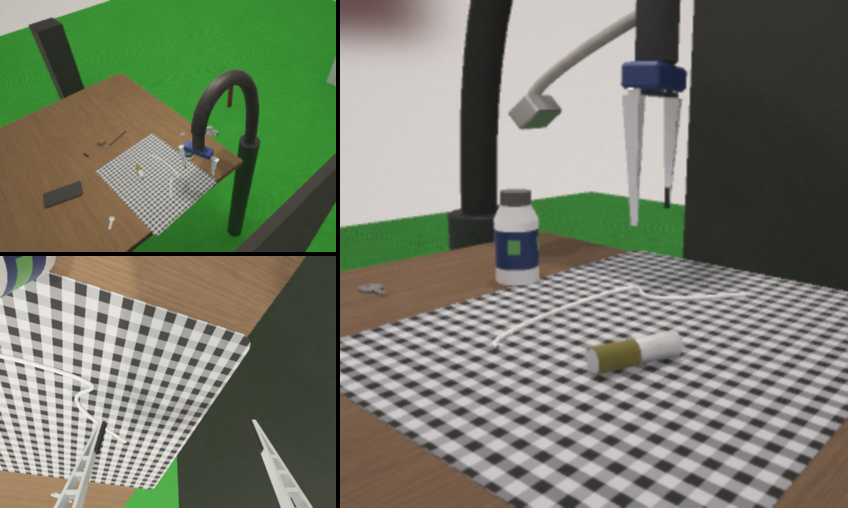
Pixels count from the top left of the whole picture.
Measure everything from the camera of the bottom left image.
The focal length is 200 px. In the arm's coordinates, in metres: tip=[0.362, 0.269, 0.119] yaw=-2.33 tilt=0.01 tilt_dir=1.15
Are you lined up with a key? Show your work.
Key: pixel (57, 495)
Where the gripper would land: (175, 375)
Gap right in the picture ≈ -0.211 m
Gap up in the picture ≈ -0.286 m
Picture right, in the arm's axes = (cos(yaw), sin(yaw)) = (cos(-2.33), sin(-2.33)) = (-0.688, -0.725)
Picture up, in the arm's axes = (-sin(yaw), cos(yaw)) = (0.725, -0.688)
Move = gap right × picture right + gap up × picture up = -0.211 × (-0.688, -0.725) + (-0.286) × (0.725, -0.688) = (-0.062, 0.350) m
New position = tip + move = (0.362, 0.269) + (-0.062, 0.350) = (0.300, 0.619) m
Length of the move = √((-0.062)² + 0.350²) = 0.355 m
Lined up (within 0.02 m)? 0.355 ≥ 0.02, so no
